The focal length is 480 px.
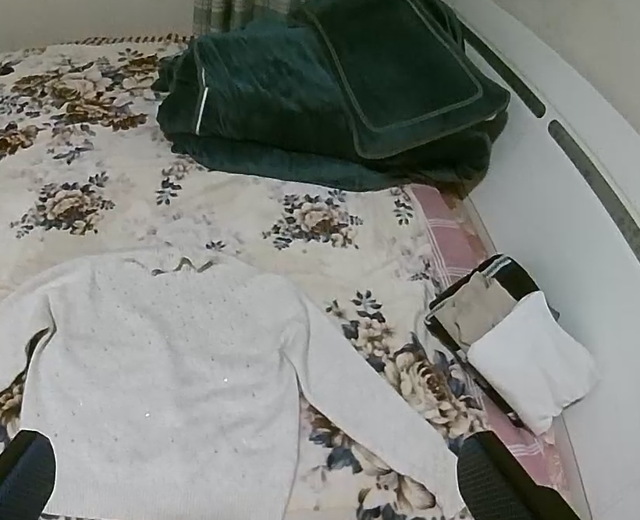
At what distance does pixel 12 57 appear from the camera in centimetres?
139.9

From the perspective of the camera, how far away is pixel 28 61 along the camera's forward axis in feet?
4.552

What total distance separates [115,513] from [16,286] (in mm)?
495

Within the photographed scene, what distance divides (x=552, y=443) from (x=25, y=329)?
1.024 m

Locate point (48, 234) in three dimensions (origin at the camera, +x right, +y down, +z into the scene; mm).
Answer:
(-575, -63, 912)

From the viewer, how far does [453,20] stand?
136.2cm

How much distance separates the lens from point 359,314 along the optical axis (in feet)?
3.048

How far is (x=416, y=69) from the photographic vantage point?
1135mm

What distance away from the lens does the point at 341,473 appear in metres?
0.699

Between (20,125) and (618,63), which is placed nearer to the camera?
(618,63)

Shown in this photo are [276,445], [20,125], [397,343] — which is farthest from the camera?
[20,125]

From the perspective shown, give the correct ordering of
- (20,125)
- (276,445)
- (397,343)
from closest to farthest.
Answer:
1. (276,445)
2. (397,343)
3. (20,125)

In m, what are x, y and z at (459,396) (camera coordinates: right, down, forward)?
(0.263, 0.245, 0.841)

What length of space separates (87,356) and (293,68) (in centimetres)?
85.2

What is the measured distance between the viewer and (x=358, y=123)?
1.125 m

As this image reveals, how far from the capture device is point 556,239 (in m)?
0.994

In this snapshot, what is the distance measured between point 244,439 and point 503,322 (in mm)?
507

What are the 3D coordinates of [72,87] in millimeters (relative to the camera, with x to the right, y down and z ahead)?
(-747, -553, 1284)

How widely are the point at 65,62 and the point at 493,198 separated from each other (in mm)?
1420

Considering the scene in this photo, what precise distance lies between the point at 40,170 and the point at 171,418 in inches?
29.33

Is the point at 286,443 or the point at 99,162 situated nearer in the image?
the point at 286,443

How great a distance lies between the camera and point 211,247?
3.195ft

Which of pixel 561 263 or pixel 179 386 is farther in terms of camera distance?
pixel 561 263
